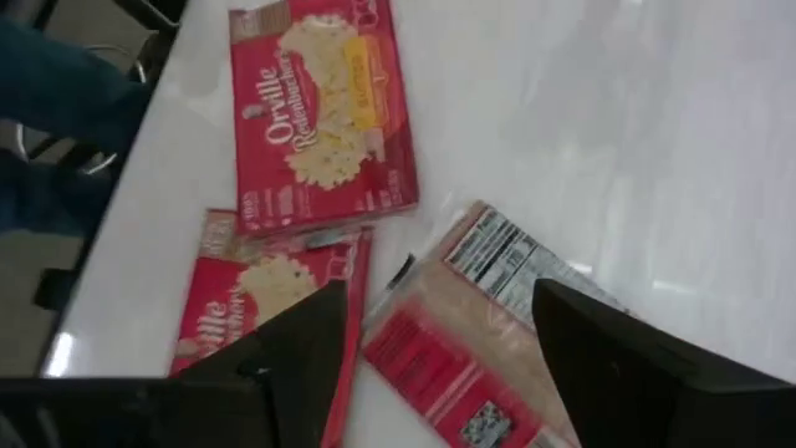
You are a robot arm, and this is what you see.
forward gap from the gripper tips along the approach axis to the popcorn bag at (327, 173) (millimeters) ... 130
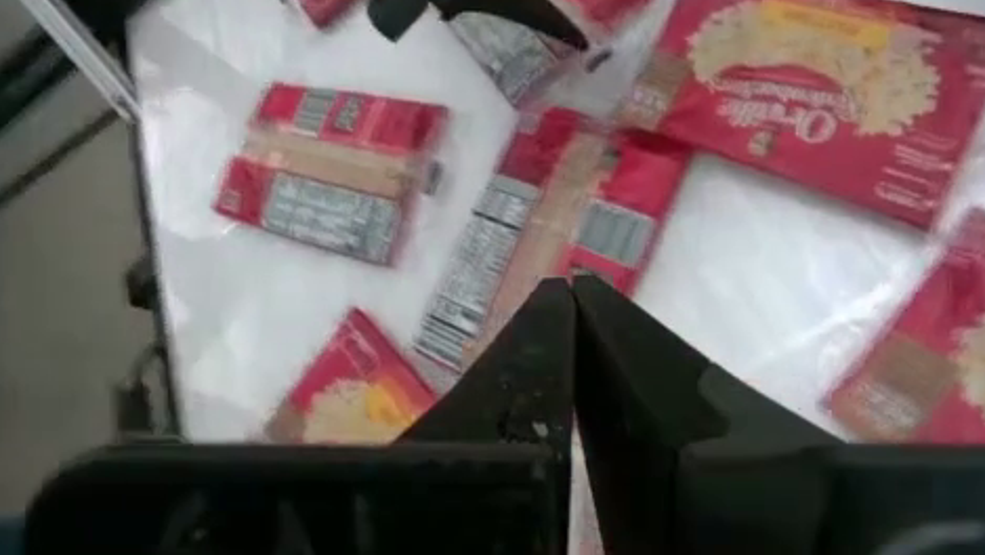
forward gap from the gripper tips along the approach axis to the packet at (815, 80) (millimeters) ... 226
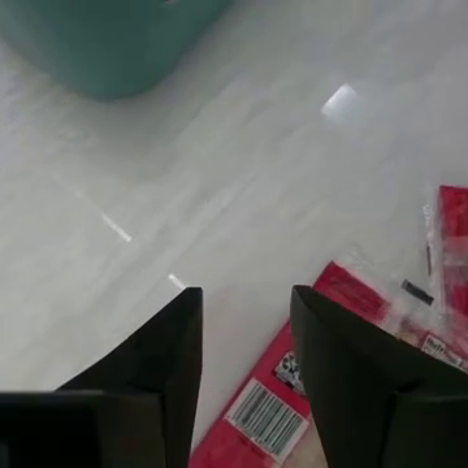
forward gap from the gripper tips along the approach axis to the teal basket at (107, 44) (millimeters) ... 127
